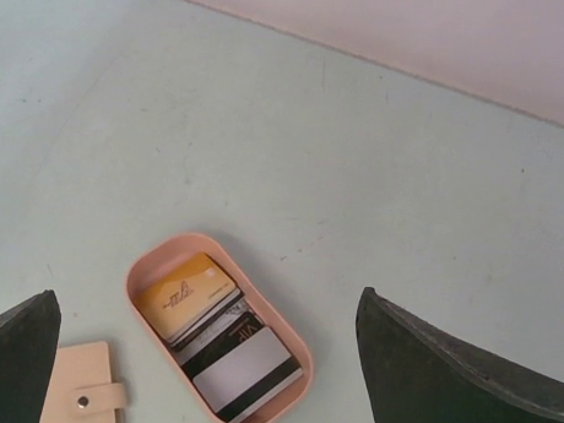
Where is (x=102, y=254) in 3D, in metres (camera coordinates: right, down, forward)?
(-0.183, 0.043, 0.520)

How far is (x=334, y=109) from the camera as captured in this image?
653 mm

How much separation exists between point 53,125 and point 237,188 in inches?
9.16

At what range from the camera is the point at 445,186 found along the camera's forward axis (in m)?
0.61

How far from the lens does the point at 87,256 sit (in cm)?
51.7

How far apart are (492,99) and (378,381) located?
62.3 cm

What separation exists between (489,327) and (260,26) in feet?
1.52

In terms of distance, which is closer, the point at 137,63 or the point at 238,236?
the point at 238,236

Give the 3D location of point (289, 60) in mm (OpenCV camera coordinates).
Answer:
(7, -190, 690)

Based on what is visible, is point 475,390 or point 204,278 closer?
point 475,390

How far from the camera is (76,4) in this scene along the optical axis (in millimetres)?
712

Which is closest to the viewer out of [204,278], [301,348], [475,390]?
[475,390]

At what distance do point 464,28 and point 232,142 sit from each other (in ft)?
0.94

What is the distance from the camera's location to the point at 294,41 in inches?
27.91

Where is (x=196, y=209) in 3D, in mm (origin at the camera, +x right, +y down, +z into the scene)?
(-92, -2, 560)

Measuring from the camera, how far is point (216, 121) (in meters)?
0.62

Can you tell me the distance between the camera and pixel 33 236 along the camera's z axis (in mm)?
522

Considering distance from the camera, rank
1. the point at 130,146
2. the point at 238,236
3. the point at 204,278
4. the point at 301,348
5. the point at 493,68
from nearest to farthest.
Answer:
1. the point at 301,348
2. the point at 204,278
3. the point at 238,236
4. the point at 130,146
5. the point at 493,68

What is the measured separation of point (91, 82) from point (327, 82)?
293 mm

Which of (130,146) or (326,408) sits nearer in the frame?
(326,408)

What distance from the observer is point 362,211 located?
580 mm

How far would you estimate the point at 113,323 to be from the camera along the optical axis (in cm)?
48.4

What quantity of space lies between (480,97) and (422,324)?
24.50 inches
